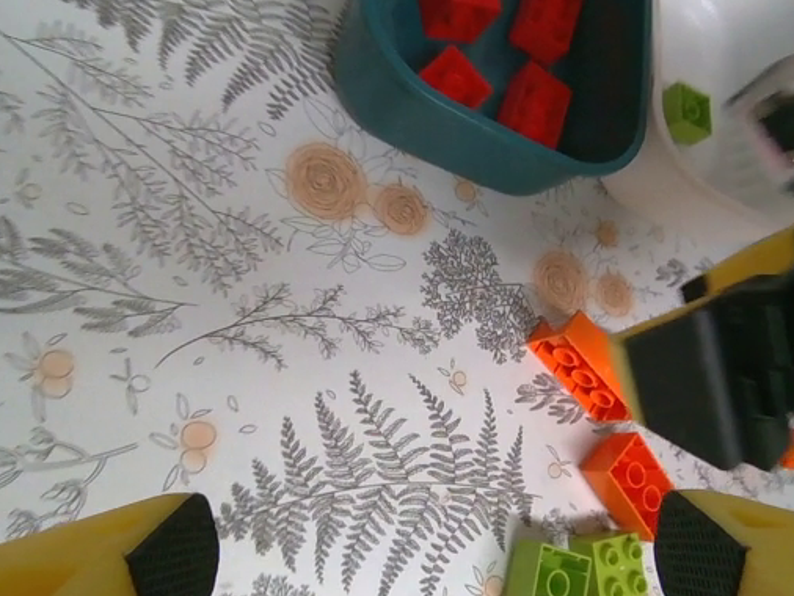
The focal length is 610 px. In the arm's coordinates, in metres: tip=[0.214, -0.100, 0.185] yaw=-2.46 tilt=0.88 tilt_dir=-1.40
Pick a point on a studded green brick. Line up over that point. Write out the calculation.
Studded green brick: at (686, 105)
Where the gripper would land: (210, 493)
Gap right in the image ≈ 0.282 m
Gap up in the image ≈ 0.243 m
Image right, in the arm's axes = (cos(yaw), sin(yaw)) = (cos(-2.46), sin(-2.46)) = (-0.777, -0.630)
Image up, in the arm's axes = (-sin(yaw), cos(yaw)) = (0.630, -0.777)
Move = gap right × image right + gap up × image up = 0.282 × (-0.777, -0.630) + 0.243 × (0.630, -0.777) = (-0.066, -0.366) m
Goal = tip + move = (0.214, -0.100) + (-0.066, -0.366) = (0.148, -0.466) m
Distance to move = √((-0.066)² + (-0.366)²) = 0.372 m
Lined up before the move (within 0.02 m)? 0.372 ≥ 0.02, so no
